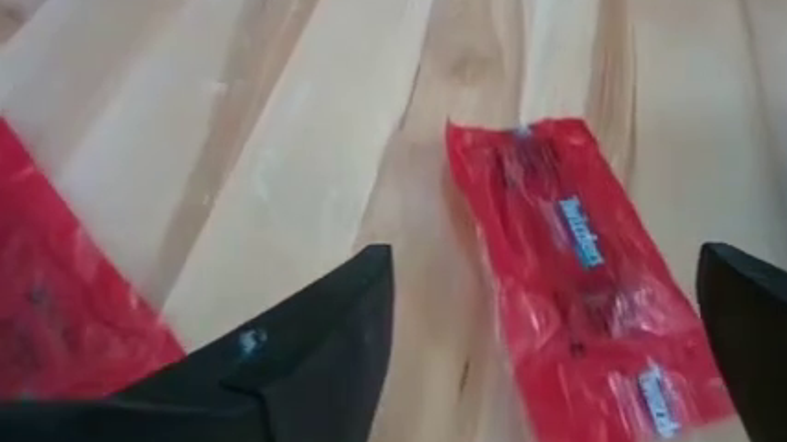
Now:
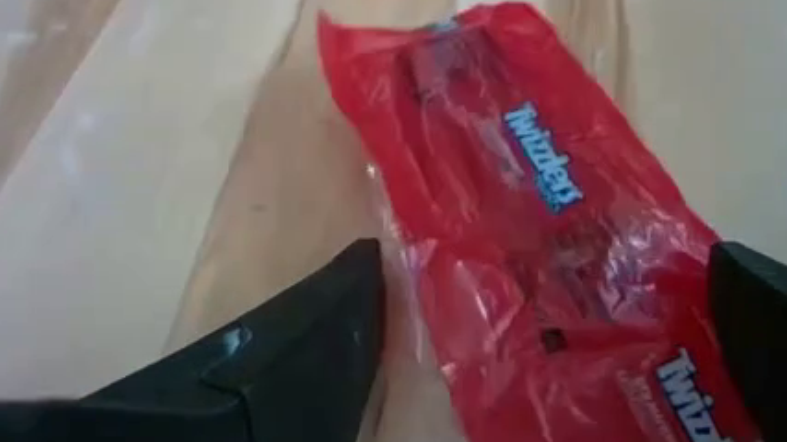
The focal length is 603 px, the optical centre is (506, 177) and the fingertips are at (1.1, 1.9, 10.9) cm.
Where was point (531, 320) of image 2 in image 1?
[565, 335]
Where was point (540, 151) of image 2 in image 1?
[580, 230]
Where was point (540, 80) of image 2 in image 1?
[584, 179]
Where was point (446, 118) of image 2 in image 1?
[522, 199]
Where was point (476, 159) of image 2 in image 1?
[539, 229]
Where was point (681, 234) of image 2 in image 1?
[664, 295]
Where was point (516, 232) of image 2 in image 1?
[561, 280]
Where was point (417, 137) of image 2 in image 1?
[503, 209]
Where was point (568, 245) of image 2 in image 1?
[592, 292]
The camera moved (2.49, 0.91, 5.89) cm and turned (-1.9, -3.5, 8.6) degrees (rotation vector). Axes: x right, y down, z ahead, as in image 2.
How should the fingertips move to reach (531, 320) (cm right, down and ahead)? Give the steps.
In image 1: (565, 335)
Lens distortion: small
Corrected for the turn = (565, 335) rotated by (1.9, 3.5, -8.6) degrees = (623, 302)
Shift in x = 623 - 531 = 92 px
Pixels from centre = 623 - 506 = 117 px
Depth = (focal length · move right - pixels from centre · move ahead) / shift = (603 · 2.49 - 117 · 5.89) / 92 = (1501.47 - 689.13) / 92 = 812.34 / 92 = 8.8 cm
Right of the camera = (x - centre x) · depth / focal length = (531 - 506) · 8.8 / 603 = 0.4 cm
Down from the camera = (y - centre y) · depth / focal length = (320 - 177) · 8.8 / 603 = 2.1 cm
From the fingertips = (right, down, depth) - fingertips = (0.4, 2.1, 8.8) - (1.1, 1.9, 10.9) = (-0.7, 0.2, -2.1) cm
Between the fingers? yes
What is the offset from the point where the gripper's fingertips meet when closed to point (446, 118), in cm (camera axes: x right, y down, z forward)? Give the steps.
In image 1: (522, 199)
Lens distortion: small
Corrected for the turn = (522, 199) rotated by (1.9, 3.5, -8.6) degrees = (560, 174)
Shift in x = 560 - 446 = 114 px
Pixels from centre = 560 - 506 = 54 px
Depth = (focal length · move right - pixels from centre · move ahead) / shift = (603 · 2.49 - 54 · 5.89) / 114 = (1501.47 - 318.06) / 114 = 1183.41 / 114 = 10.4 cm
Right of the camera = (x - centre x) · depth / focal length = (446 - 506) · 10.4 / 603 = -1.0 cm
Down from the camera = (y - centre y) · depth / focal length = (118 - 177) · 10.4 / 603 = -1.0 cm
From the fingertips = (right, down, depth) - fingertips = (-1.0, -1.0, 10.4) - (1.1, 1.9, 10.9) = (-2.1, -2.9, -0.5) cm
Between the fingers? no
